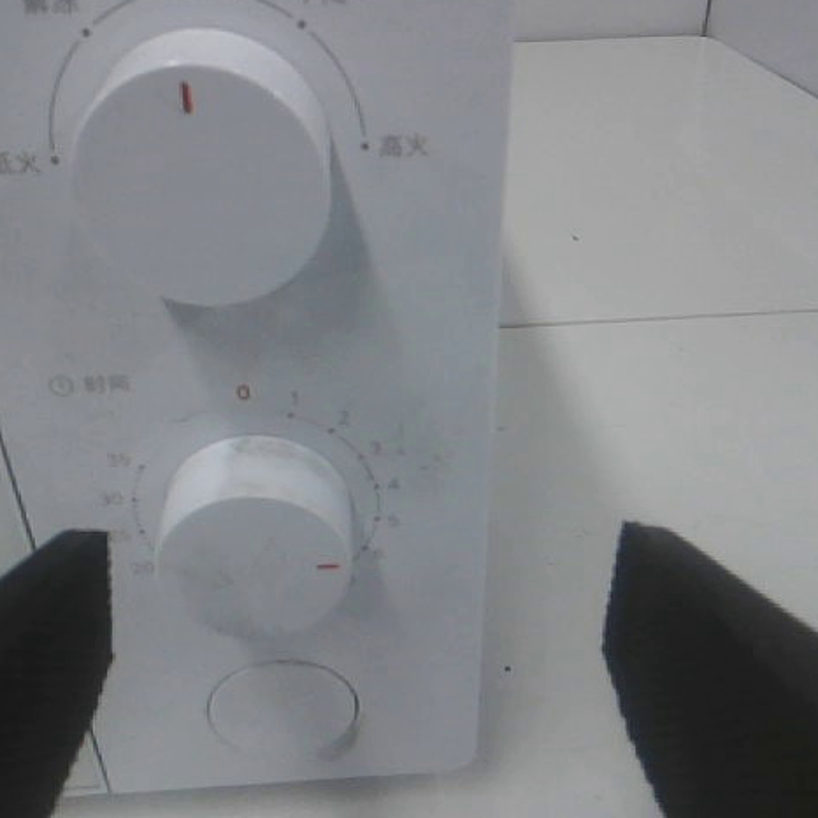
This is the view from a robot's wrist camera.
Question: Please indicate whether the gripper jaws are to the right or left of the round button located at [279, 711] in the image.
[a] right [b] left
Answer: a

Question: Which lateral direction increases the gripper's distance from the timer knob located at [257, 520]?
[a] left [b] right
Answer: b

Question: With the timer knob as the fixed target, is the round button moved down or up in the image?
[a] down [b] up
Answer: b

